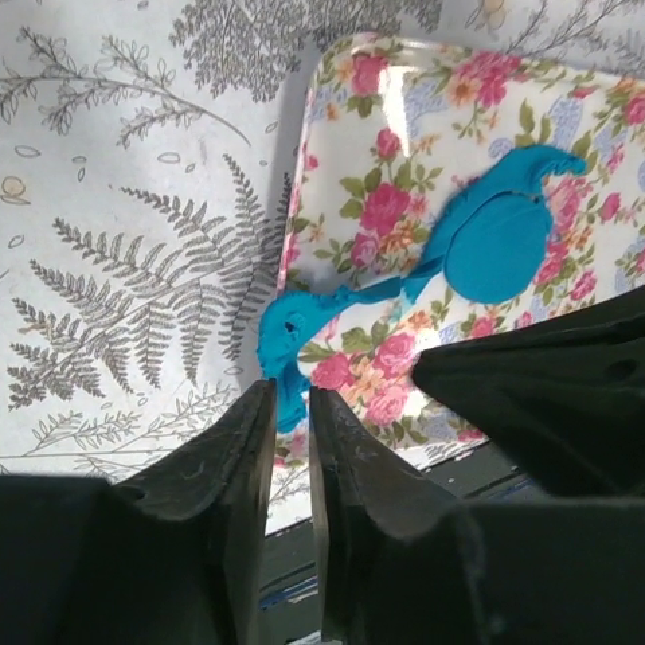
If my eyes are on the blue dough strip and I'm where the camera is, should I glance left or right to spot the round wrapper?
right

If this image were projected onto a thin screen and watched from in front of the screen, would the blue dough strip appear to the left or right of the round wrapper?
left

